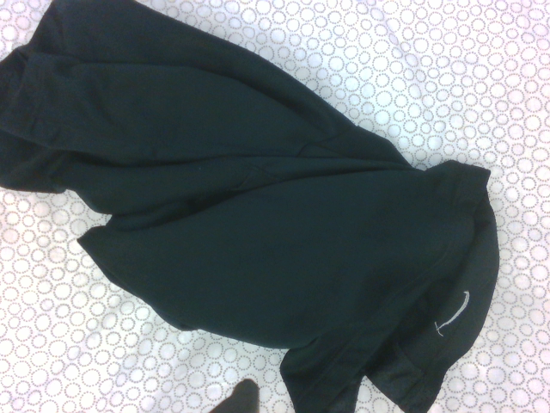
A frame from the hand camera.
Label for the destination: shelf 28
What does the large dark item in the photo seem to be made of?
It seems to be made of soft fabric.

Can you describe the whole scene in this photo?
A crumpled, very dark garment lies spread across a pale surface printed with small circles. A thin white curved mark shows on the garment near the right side. A dark tip pokes into view at the bottom edge, probably part of the gripper.

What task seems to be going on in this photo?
The gripper seems to be about to handle or fold a piece of laundry.

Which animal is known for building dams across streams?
The beaver is known for building dams across streams.

Estimate, in the real 3D scene, the distance from the spot at 10,152 to the small white logo @ 456,314.
40.8 cm

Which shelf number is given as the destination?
Shelf 28

